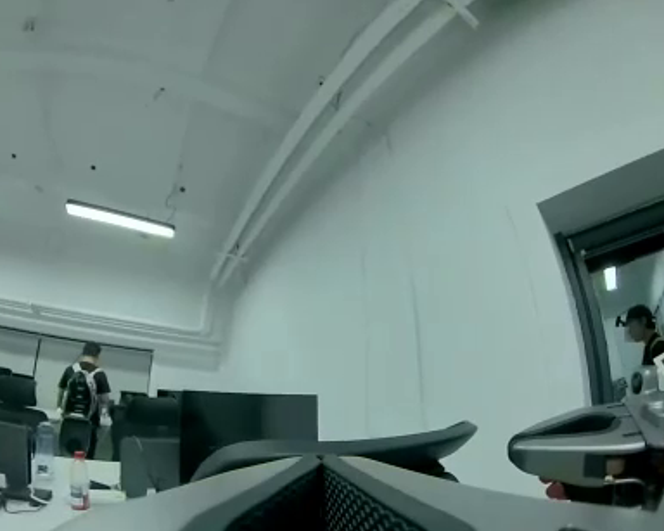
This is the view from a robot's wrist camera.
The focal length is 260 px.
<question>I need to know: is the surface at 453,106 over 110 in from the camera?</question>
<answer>nope</answer>
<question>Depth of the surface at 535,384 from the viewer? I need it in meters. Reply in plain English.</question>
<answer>The camera sees the surface at 535,384 at a depth of 0.623 m.</answer>
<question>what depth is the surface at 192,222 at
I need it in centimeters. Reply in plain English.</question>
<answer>In camera coordinates, the surface at 192,222 has a depth of 337.0 cm.</answer>
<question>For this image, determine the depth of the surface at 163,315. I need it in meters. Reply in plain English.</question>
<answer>The camera sees the surface at 163,315 at a depth of 3.261 m.</answer>
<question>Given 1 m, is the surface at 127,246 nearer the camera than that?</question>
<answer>nope</answer>
